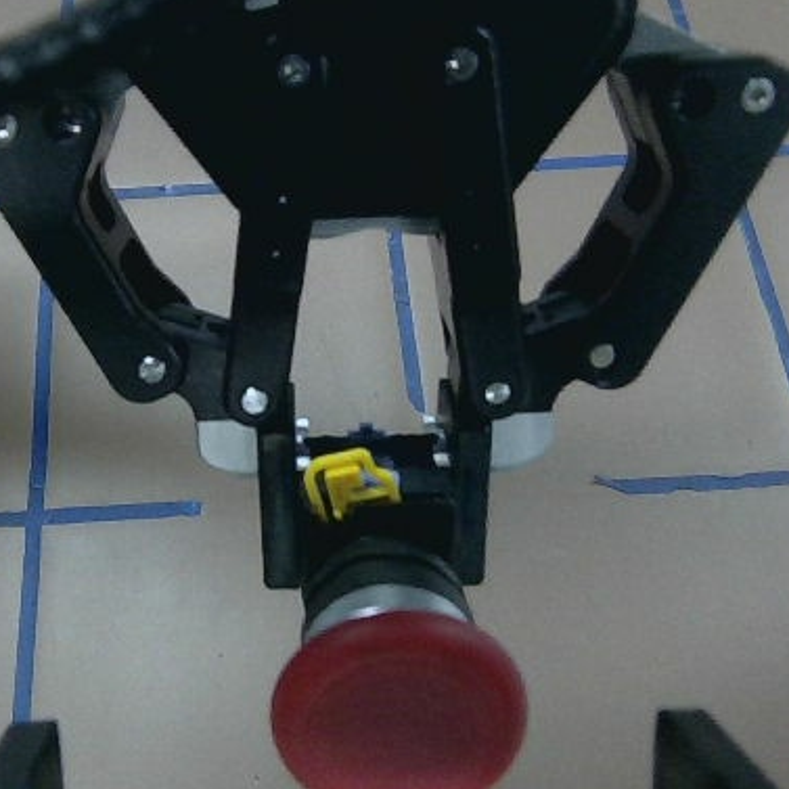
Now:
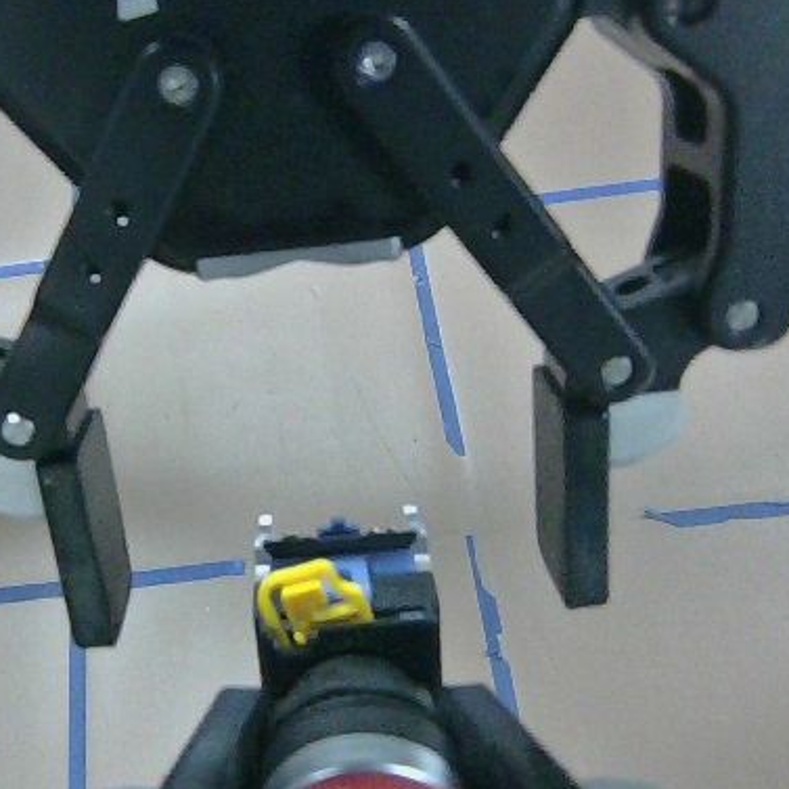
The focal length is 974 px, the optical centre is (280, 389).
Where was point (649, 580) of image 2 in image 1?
[594, 543]
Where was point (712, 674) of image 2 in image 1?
[647, 636]
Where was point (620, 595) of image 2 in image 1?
[564, 555]
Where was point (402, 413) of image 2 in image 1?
[366, 367]
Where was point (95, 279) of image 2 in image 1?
moved
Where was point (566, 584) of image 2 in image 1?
moved
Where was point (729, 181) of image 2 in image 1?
moved
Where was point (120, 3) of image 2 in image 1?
moved
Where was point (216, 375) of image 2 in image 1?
hidden
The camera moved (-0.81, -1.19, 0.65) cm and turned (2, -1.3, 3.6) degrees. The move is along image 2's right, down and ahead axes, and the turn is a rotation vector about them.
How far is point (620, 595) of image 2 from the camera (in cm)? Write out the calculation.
Same point in image 1: (564, 555)
Lens distortion: small
Corrected for the turn = (564, 555) rotated by (-2, 1.3, -3.6) degrees = (601, 572)
Disparity in y = 572 - 595 = -23 px
Pixels from centre = 572 - 389 = 183 px
Depth = (focal length × move down - pixels from centre × move ahead) / disparity = (974 × (-1.19) - 183 × 0.65) / (-23) = (-1159.06 - 118.95) / (-23) = -1278.01 / (-23) = 55.6 cm
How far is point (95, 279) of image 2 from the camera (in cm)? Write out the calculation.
Same point in image 1: it moved, so can't triangulate
Depth by eye ≈ 14.2 cm
